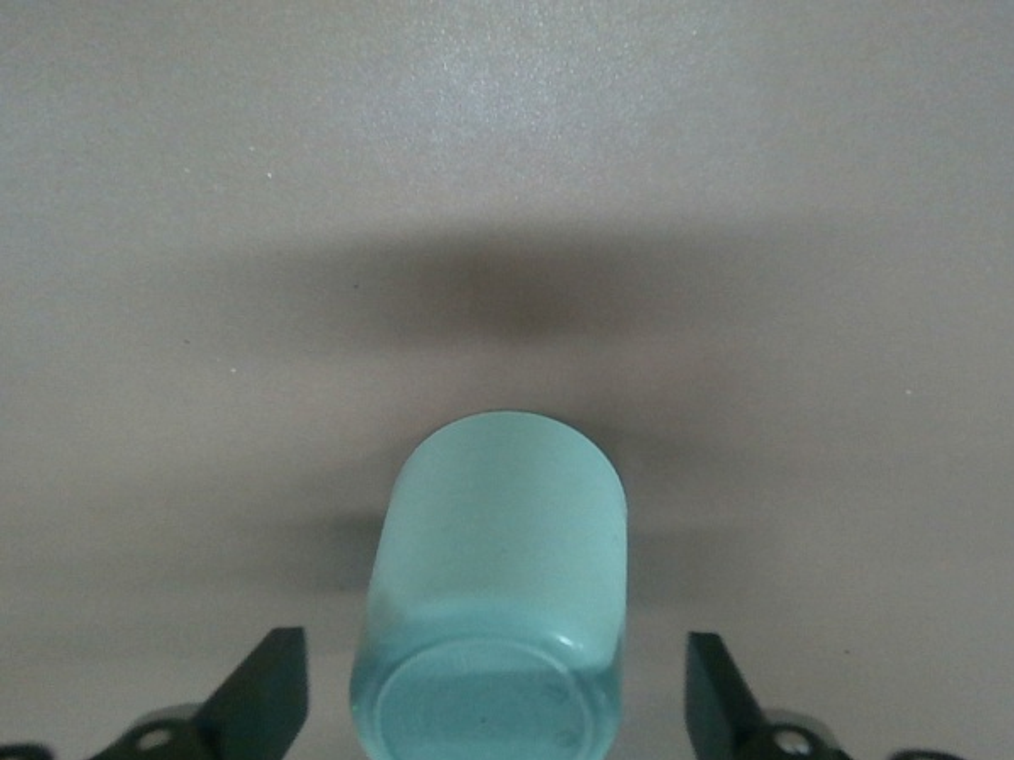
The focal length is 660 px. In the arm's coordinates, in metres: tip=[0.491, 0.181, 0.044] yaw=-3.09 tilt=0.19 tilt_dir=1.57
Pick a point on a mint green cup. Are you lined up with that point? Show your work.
Mint green cup: at (487, 677)
Spot straight below the gripper: (503, 648)
Offset right in the image ≈ -0.001 m
Offset up in the image ≈ 0.019 m (as if seen from straight overhead; perspective puts the point's pixel below the landing spot)
Image right, in the arm's axes = (cos(yaw), sin(yaw)) = (cos(-3.09), sin(-3.09)) = (-0.999, -0.052)
Image up, in the arm's axes = (-sin(yaw), cos(yaw)) = (0.052, -0.999)
Move = offset right * image right + offset up * image up = -0.001 * (-0.999, -0.052) + 0.019 * (0.052, -0.999) = (0.002, -0.019) m
New position = tip + move = (0.491, 0.181) + (0.002, -0.019) = (0.493, 0.162) m
Distance to move = sqrt(0.002^2 + (-0.019)^2) = 0.019 m
Lined up (within 0.02 m)? 0.019 < 0.02, so yes
